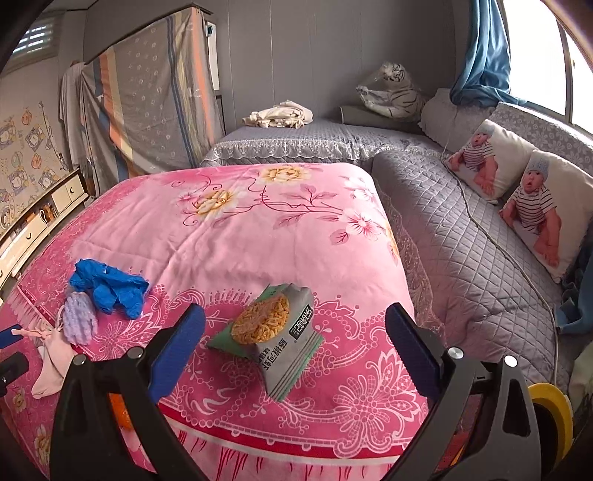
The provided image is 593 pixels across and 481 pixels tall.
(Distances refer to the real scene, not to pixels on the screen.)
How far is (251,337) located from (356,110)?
74.86 inches

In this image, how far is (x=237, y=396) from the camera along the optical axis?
0.130 meters

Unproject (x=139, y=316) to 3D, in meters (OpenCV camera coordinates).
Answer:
(-0.163, 0.079, 0.186)

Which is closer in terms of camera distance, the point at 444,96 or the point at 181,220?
the point at 181,220

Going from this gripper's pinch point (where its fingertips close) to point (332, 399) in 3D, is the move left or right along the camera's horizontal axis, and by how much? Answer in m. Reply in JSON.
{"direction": "right", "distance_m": 0.023}

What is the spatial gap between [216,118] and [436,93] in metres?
1.932

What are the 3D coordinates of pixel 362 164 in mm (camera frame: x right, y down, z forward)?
(350, -403, 1133)

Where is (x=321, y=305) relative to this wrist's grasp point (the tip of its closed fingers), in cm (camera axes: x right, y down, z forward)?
(2.1, 2.0, 6.1)

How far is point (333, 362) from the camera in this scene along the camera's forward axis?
0.149 metres

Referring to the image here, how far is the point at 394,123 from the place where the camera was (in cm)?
153.9

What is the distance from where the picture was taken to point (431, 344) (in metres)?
0.071

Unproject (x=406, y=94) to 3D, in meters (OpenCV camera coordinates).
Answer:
(0.903, -1.205, 1.434)

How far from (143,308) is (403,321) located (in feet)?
0.781

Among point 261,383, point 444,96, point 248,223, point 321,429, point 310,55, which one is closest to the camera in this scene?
point 321,429

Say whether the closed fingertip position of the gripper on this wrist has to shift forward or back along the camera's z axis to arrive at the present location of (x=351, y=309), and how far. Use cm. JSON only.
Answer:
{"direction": "forward", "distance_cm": 5.7}

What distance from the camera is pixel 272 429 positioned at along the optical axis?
109 mm

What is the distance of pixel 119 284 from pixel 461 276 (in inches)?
22.43

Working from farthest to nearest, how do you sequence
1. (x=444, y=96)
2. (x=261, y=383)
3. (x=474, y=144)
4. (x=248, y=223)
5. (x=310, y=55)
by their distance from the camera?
1. (x=310, y=55)
2. (x=444, y=96)
3. (x=474, y=144)
4. (x=248, y=223)
5. (x=261, y=383)

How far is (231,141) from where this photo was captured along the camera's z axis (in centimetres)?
118.6

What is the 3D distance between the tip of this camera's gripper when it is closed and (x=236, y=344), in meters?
0.059

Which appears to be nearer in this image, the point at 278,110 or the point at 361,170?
the point at 361,170

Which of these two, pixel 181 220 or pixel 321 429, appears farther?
pixel 181 220

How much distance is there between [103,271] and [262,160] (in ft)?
3.663

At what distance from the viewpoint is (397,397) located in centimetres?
12.5

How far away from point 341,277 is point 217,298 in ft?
0.400

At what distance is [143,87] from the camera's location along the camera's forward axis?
1.257 metres

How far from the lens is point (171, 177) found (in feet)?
1.601
